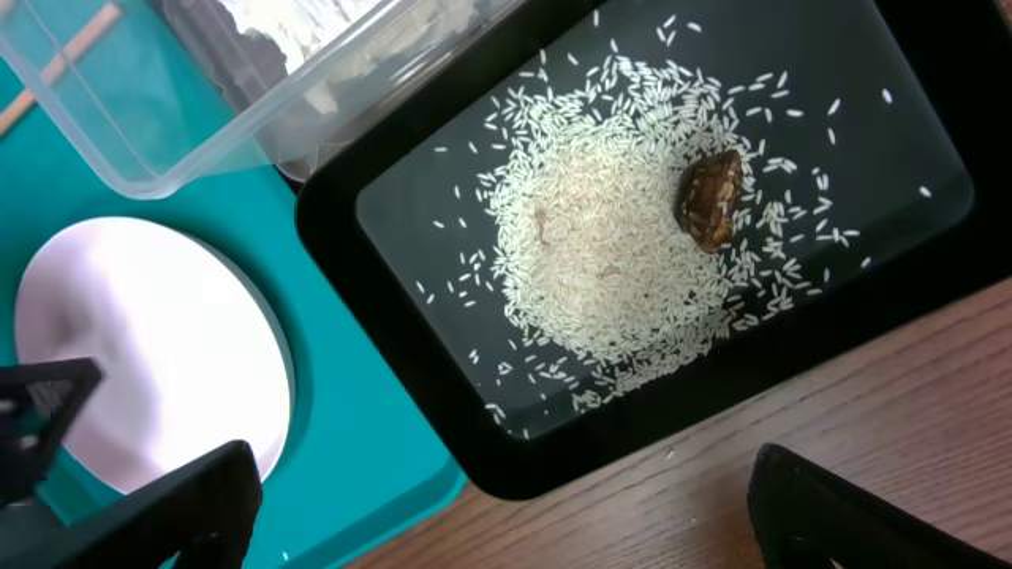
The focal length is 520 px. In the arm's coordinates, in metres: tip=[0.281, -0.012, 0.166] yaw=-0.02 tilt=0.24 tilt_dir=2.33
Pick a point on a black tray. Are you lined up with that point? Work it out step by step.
Black tray: pixel (517, 467)
Where the gripper would land: (562, 267)
Error right in the picture ≈ -0.019 m
Error up in the picture ≈ -0.107 m
Picture right, in the arm's axes = (cos(yaw), sin(yaw)) = (cos(-0.02), sin(-0.02)) = (1.000, -0.020)
Picture up, in the arm's axes = (-sin(yaw), cos(yaw)) = (0.020, 1.000)
Move = error right * picture right + error up * picture up = -0.019 * (1.000, -0.020) + (-0.107) * (0.020, 1.000) = (-0.021, -0.107) m
Target = tip + move = (0.281, -0.012) + (-0.021, -0.107) = (0.260, -0.119) m
Length of the move = sqrt((-0.021)^2 + (-0.107)^2) = 0.109 m
Lined up (within 0.02 m)? 0.109 >= 0.02, so no
